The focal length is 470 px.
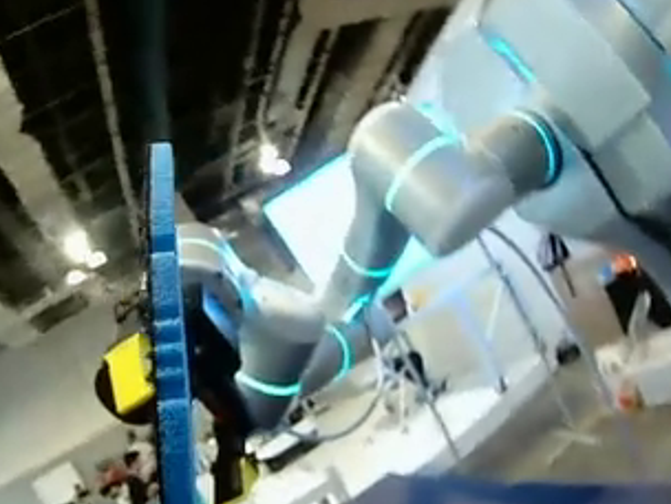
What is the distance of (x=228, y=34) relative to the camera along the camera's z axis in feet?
18.98

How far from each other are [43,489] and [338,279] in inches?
292.56

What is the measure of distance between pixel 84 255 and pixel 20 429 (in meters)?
3.33

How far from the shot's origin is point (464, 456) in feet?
8.90

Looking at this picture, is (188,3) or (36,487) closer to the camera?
(188,3)

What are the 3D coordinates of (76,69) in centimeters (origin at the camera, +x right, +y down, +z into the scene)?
(-296.6, -243.4, 487.6)

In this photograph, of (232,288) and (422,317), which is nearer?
(232,288)

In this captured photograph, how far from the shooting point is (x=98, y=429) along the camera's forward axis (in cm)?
652.8

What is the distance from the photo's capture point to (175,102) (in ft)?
20.09

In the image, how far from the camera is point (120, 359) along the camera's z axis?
0.22 m

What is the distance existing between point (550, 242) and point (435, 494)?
2.52 metres

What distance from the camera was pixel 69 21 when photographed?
4344 millimetres

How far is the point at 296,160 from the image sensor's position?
338.89 inches

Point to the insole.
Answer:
[166,359]

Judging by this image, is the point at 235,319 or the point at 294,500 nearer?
the point at 235,319

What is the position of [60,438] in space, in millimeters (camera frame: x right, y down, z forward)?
(-4484, 3061, 6311)

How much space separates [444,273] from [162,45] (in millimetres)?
4322

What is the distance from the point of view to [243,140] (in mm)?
7638
